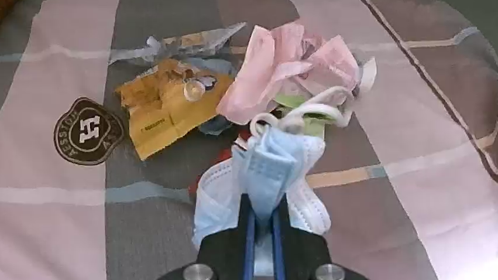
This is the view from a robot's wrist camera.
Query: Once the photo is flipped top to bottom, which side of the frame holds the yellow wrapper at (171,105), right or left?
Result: left
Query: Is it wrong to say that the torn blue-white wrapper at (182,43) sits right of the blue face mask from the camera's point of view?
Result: yes
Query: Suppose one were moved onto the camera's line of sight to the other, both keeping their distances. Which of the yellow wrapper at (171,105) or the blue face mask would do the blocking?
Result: the blue face mask
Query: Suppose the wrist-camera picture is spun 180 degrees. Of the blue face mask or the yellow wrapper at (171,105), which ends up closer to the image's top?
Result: the blue face mask
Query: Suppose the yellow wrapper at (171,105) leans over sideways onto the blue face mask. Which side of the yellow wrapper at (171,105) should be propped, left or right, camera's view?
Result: right
